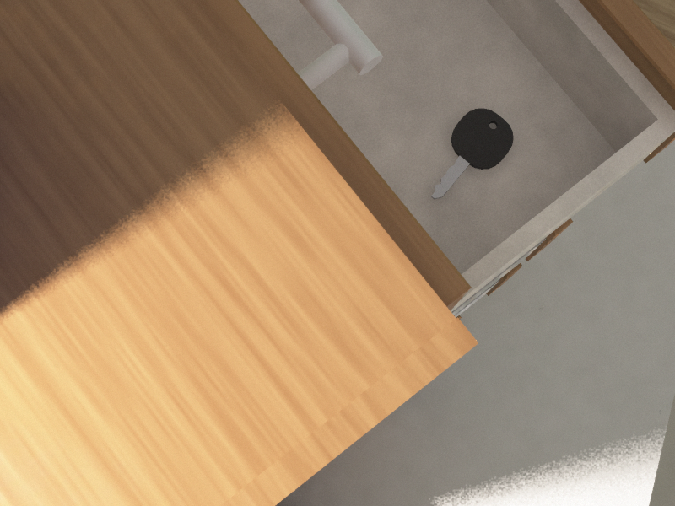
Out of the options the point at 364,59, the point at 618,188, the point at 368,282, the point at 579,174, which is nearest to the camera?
the point at 368,282

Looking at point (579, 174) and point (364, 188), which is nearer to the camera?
point (364, 188)

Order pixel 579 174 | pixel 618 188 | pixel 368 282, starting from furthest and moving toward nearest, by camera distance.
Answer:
pixel 618 188 > pixel 579 174 > pixel 368 282

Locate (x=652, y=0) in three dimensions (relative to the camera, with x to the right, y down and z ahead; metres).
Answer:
(0.244, -0.196, 0.846)

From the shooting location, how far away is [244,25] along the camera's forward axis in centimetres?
35.8

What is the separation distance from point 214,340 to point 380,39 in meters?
0.251

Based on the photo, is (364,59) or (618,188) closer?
(364,59)

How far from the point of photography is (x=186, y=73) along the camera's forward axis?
34.3cm

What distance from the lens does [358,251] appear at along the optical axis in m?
0.334

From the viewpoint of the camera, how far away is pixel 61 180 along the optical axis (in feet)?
1.107

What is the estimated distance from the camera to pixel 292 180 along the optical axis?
1.107 feet

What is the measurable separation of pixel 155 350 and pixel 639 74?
253mm

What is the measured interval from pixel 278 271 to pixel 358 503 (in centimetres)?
48.2

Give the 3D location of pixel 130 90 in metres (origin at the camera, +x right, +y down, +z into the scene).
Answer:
(-0.065, -0.051, 0.342)

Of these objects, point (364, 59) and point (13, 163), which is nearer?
point (13, 163)

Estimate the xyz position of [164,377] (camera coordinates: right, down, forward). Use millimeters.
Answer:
(-52, 37, 327)

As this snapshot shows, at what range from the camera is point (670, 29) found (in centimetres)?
84.2

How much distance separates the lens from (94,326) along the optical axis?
33.0 centimetres

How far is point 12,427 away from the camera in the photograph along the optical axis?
32.5cm

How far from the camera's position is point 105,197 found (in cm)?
33.7

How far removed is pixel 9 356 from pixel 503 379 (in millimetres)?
520

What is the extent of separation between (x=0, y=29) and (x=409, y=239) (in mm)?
145

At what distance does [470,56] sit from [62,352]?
28.3cm
